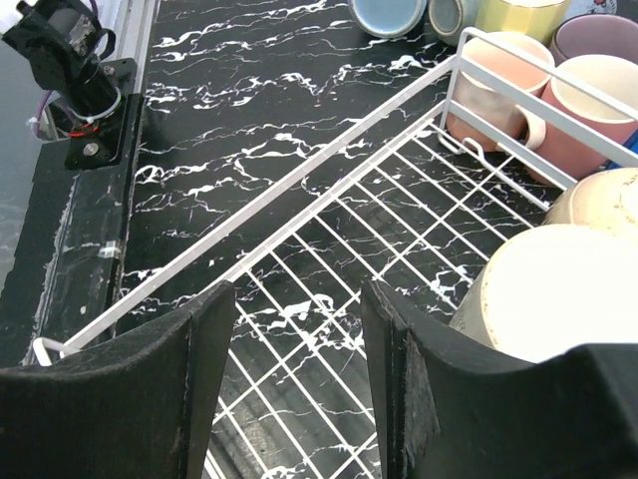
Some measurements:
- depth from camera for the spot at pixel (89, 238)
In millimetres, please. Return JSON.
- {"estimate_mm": 438}
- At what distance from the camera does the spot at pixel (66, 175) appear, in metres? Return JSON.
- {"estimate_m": 0.484}
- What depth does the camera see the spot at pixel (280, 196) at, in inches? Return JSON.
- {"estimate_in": 17.1}
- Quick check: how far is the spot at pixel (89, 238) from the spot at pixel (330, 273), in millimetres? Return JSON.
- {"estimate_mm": 278}
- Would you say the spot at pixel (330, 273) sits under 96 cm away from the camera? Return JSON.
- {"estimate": true}
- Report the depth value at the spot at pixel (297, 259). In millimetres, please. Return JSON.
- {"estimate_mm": 395}
